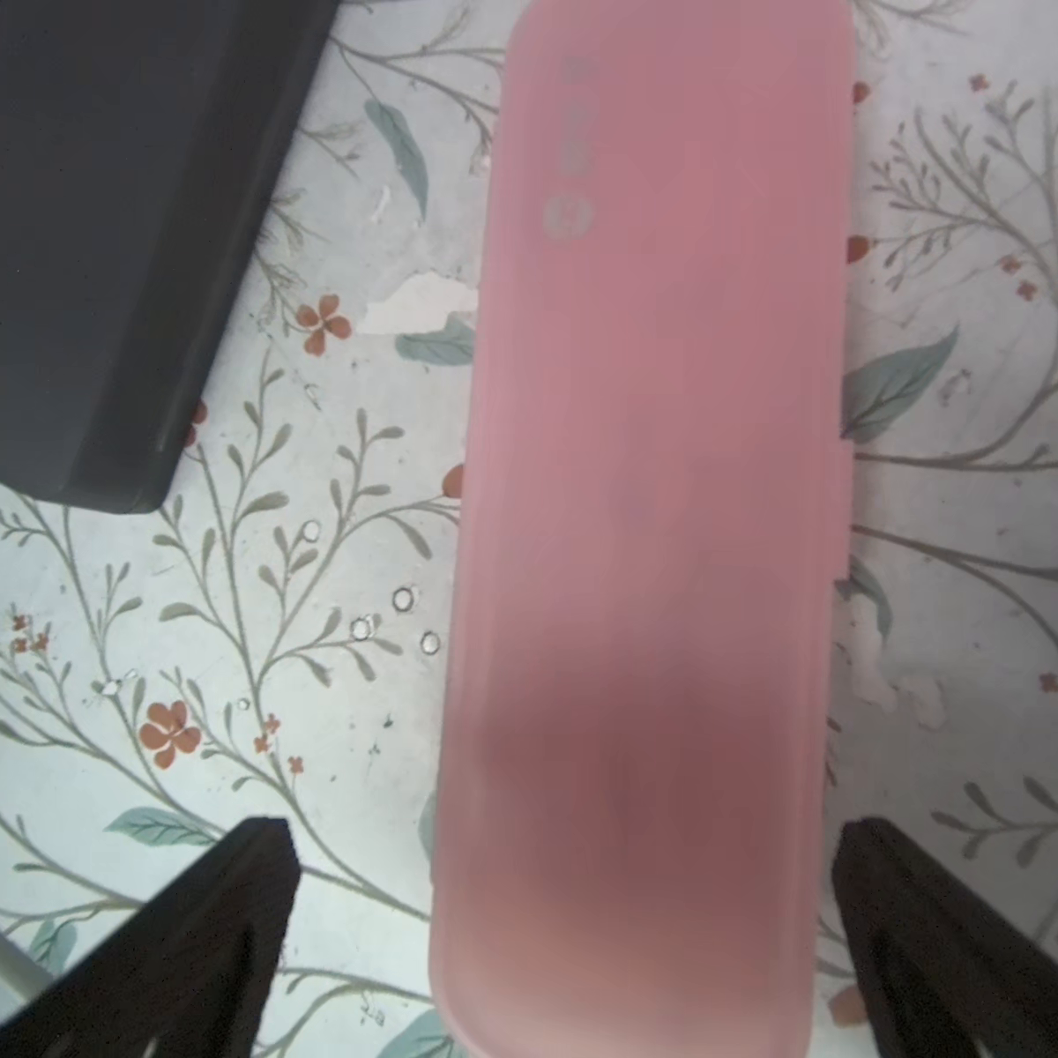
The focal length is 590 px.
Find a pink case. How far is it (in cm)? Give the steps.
Pixel: (656, 457)
Edges: (463, 513), (845, 542)
Span in the image = sqrt((845 - 463)^2 + (542 - 513)^2) = 383 px
Real span ≈ 8.6 cm
Distance = focal length * real span / span in the image = 590 * 8.6 / 383 = 13.2 cm
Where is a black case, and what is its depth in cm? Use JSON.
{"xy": [56, 314], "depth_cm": 13.8}
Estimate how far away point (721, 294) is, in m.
0.133
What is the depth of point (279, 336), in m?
0.158
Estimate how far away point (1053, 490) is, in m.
0.125
